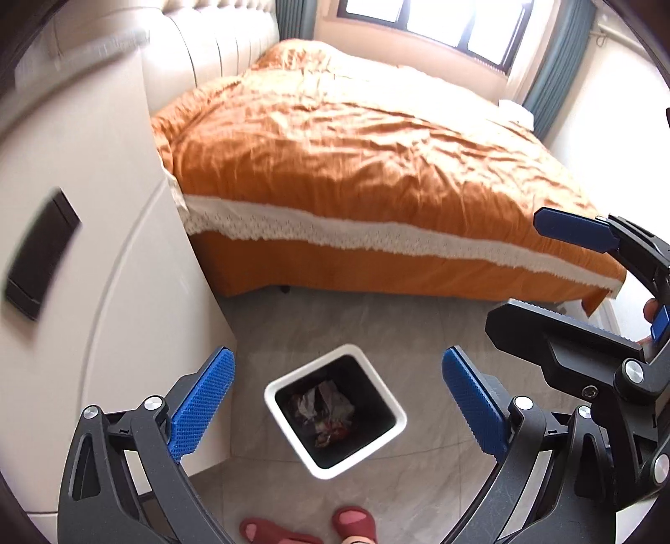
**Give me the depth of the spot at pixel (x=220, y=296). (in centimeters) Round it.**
roughly 81 centimeters

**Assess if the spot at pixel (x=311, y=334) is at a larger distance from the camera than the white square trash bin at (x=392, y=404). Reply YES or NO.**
YES

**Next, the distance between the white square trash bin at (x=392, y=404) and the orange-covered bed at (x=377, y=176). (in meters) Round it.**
roughly 0.43 meters

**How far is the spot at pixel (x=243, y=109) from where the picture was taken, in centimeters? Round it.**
roughly 52 centimeters

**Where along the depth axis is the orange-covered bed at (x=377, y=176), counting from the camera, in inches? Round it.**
roughly 18 inches

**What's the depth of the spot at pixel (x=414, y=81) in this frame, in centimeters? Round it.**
roughly 111 centimeters

